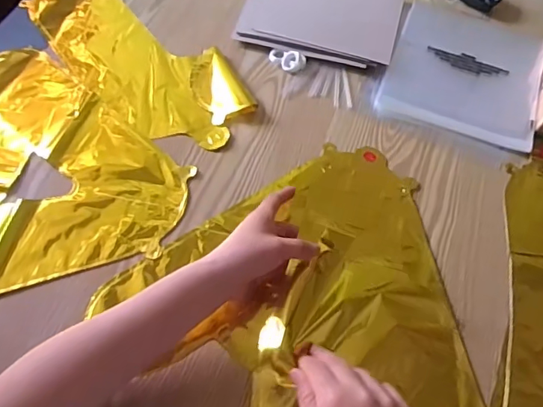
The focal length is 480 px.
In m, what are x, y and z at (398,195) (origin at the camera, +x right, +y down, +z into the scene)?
(0.152, -0.010, 0.576)

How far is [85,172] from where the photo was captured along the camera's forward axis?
1.868 ft

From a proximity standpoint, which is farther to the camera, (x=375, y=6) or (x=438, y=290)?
(x=375, y=6)

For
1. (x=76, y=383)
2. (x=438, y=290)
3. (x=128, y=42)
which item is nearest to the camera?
(x=76, y=383)

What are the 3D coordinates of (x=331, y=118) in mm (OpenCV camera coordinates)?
(79, -112, 631)

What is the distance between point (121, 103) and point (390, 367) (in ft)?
1.474

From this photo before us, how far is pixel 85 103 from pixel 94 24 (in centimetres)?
15.7

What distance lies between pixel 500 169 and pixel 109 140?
19.08 inches

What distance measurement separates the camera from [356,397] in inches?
14.27

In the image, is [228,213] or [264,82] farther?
[264,82]

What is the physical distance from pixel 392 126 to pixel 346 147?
0.074 meters

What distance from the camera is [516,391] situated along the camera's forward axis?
18.57 inches

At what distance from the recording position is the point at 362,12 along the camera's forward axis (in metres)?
0.711

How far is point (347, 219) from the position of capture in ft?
1.801

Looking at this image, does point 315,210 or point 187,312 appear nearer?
point 187,312

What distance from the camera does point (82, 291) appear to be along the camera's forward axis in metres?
0.497

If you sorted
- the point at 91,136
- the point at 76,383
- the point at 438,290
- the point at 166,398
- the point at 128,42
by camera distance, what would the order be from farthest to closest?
1. the point at 128,42
2. the point at 91,136
3. the point at 438,290
4. the point at 166,398
5. the point at 76,383

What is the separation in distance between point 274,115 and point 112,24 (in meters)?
0.286

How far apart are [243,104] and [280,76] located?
80 millimetres

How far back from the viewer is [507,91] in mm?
653

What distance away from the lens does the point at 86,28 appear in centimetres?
69.7

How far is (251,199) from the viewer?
561 millimetres

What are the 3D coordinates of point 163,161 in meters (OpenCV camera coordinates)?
(-0.128, -0.050, 0.577)
